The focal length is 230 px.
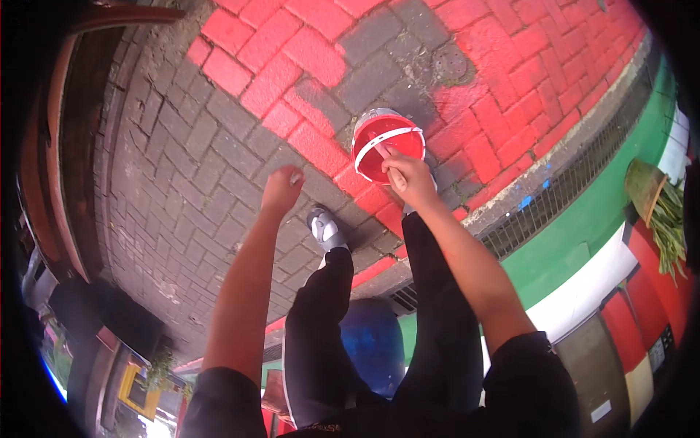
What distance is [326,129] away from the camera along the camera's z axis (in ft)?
2.149

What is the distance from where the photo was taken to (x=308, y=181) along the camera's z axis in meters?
0.767

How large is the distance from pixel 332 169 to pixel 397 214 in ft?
1.010

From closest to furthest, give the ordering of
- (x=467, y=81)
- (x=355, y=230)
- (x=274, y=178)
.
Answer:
(x=274, y=178)
(x=467, y=81)
(x=355, y=230)

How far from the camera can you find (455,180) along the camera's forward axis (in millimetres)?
777

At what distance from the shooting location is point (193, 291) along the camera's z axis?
120.2 cm

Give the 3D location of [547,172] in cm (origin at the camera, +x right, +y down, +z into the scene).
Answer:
(87.0, -20.6, 74.1)

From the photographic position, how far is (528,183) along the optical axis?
2.580 ft

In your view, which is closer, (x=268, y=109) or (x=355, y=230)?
(x=268, y=109)

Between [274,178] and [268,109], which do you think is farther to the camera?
[268,109]

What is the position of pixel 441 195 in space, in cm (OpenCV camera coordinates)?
(31.4, -8.4, 80.4)

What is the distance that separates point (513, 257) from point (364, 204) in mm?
922

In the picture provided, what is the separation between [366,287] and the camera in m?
1.120

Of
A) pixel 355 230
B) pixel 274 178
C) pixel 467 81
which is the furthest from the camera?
pixel 355 230

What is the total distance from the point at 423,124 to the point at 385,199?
30.7 centimetres

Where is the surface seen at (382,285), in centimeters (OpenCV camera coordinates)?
(12.5, 34.6, 111.0)

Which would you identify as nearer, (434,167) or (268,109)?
(268,109)

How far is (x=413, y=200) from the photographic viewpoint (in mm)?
417

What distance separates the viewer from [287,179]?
0.456m

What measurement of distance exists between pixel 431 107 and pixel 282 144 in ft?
1.616

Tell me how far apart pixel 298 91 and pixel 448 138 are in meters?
0.501

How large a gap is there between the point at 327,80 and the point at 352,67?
8.3 centimetres

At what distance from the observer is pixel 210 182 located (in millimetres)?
747
